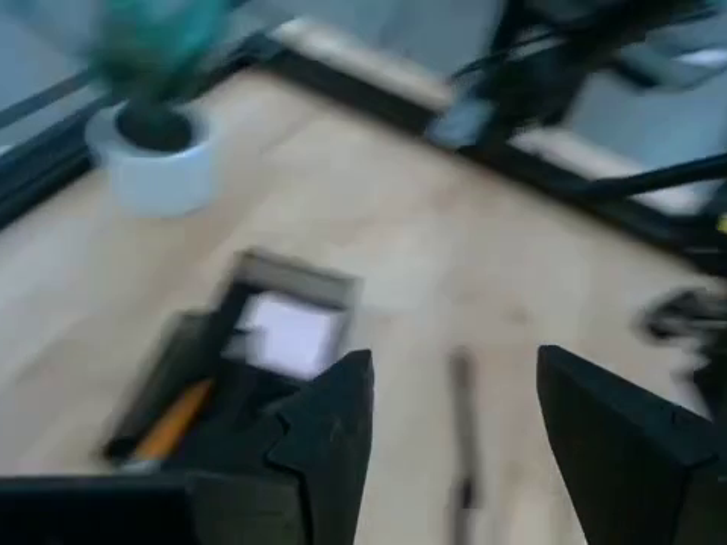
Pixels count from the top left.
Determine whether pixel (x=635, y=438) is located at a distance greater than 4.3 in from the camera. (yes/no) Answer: no
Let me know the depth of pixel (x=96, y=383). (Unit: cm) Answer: 38.7 cm
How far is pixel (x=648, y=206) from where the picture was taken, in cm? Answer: 65.1 cm
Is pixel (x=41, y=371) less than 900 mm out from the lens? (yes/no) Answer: yes
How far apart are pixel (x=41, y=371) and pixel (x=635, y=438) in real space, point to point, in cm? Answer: 42.7 cm
